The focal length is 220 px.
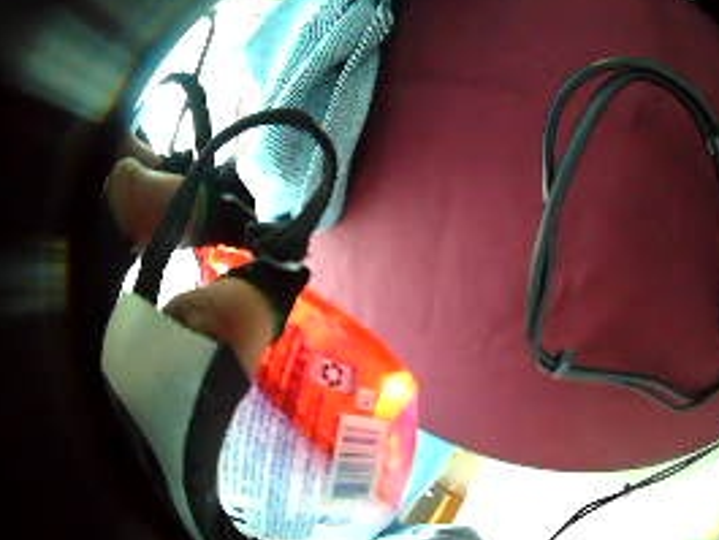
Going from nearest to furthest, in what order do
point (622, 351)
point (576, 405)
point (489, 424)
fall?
point (622, 351) < point (576, 405) < point (489, 424)

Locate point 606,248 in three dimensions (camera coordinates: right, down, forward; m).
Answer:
(0.093, -0.009, 0.047)

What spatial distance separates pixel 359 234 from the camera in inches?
6.85

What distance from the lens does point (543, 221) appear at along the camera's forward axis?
4.6 centimetres

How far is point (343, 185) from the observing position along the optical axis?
0.500 feet

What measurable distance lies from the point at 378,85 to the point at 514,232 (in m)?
0.117

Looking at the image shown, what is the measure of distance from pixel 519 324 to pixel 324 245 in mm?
190

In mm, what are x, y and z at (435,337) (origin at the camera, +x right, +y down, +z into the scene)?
(54, 52, 155)

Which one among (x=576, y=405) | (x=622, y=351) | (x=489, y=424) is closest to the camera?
(x=622, y=351)

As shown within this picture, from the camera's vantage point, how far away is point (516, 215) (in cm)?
7.6

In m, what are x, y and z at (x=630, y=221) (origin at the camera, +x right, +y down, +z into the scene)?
(0.095, -0.019, 0.035)

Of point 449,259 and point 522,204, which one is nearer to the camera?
point 522,204

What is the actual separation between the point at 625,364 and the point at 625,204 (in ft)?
0.288

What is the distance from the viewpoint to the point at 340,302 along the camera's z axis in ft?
0.847

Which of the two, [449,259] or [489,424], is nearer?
[449,259]

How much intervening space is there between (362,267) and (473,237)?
4.17 inches

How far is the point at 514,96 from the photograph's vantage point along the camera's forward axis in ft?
0.181

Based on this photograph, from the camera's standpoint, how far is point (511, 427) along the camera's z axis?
13.5cm

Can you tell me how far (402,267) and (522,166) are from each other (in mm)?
99

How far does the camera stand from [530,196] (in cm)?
6.8

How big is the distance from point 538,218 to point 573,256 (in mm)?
23

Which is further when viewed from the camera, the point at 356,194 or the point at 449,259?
the point at 356,194

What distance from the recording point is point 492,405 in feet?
0.462
